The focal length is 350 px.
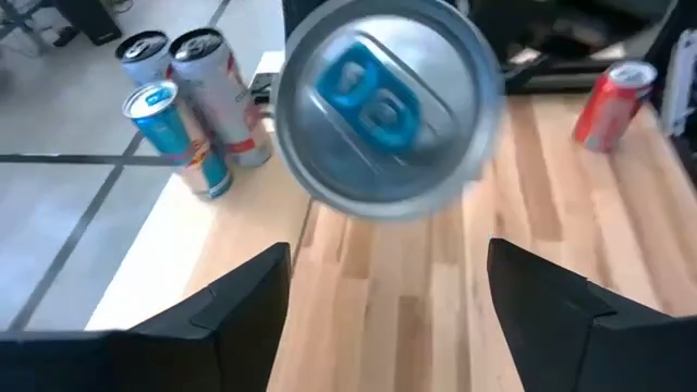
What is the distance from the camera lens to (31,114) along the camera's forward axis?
237.7 centimetres

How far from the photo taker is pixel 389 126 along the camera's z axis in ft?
0.286

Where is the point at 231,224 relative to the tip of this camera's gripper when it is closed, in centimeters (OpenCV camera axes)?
(-14.4, 1.0, 28.8)

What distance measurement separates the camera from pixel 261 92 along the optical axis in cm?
74.2

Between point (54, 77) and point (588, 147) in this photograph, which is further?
point (54, 77)

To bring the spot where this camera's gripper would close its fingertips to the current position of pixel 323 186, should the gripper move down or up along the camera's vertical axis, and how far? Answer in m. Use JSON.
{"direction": "up", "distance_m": 0.022}

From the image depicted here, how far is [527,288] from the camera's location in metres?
0.080

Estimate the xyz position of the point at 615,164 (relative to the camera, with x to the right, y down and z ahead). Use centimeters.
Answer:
(40.8, -5.2, 53.8)

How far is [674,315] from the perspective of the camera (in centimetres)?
41.0

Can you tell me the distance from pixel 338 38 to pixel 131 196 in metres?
2.062

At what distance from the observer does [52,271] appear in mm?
1609

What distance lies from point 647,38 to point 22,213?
2593 millimetres

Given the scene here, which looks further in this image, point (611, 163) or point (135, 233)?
point (135, 233)

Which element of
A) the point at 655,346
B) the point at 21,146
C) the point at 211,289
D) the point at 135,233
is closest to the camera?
the point at 655,346

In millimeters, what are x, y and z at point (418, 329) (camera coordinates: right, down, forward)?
(86, 165, 444)

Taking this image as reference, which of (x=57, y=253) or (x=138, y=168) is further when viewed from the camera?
(x=138, y=168)

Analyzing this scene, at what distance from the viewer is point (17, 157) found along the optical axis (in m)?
2.142

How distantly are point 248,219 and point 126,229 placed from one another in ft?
5.303

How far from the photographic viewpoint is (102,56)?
106.60 inches

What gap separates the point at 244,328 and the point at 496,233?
49.2 centimetres

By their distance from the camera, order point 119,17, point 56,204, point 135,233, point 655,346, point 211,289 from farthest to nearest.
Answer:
point 119,17 → point 56,204 → point 135,233 → point 211,289 → point 655,346

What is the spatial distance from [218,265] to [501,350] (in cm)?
34.0

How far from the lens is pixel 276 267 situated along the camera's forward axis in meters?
0.088

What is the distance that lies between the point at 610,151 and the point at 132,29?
11.322ft

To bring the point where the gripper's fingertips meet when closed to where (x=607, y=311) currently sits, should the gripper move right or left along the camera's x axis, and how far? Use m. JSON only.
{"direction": "right", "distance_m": 0.036}

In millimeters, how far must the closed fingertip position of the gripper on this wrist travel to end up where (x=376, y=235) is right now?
424

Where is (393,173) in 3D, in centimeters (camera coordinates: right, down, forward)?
(1.1, -0.6, 8.9)
